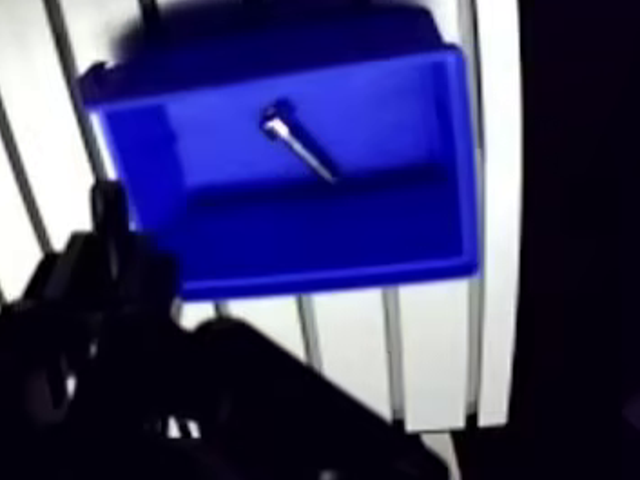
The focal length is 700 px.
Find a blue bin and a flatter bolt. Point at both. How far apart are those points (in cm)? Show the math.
Blue bin: pixel (272, 232), depth ≈ 33.5 cm
Flatter bolt: pixel (276, 129), depth ≈ 33.2 cm
Difference in the image plane ≈ 4.9 cm
Depth difference = 33.5 - 33.2 = 0.3 cm
Total distance = √(difference in the image plane² + depth difference²) = √(4.9² + 0.3²) = 4.9 cm
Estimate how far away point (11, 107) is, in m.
0.365
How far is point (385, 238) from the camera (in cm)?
31.1
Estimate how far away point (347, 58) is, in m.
0.254
